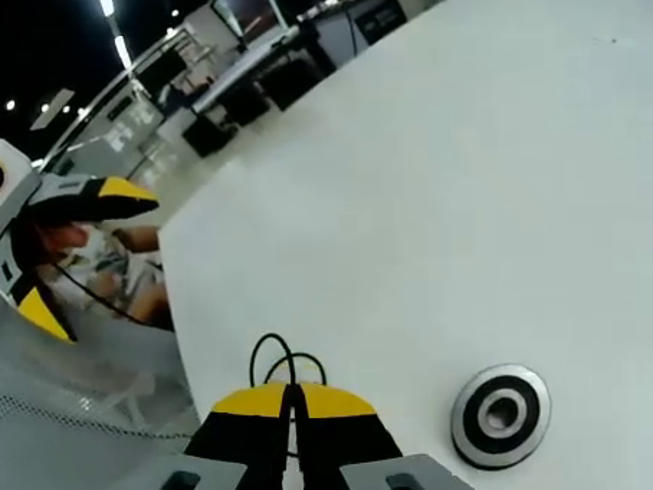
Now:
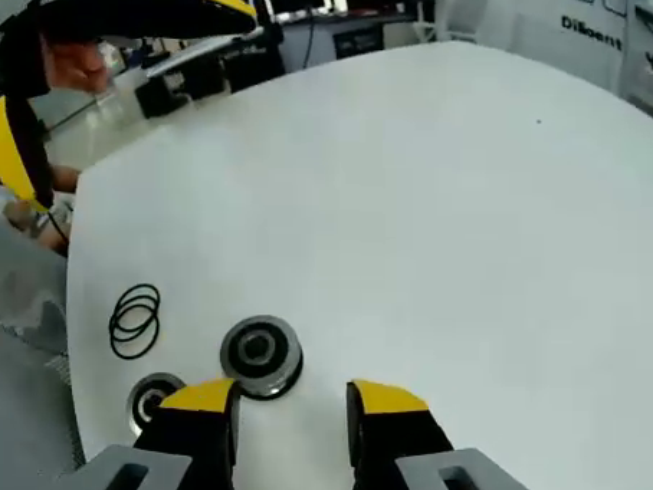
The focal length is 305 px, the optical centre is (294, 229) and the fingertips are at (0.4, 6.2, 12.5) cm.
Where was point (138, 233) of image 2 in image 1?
[232, 282]
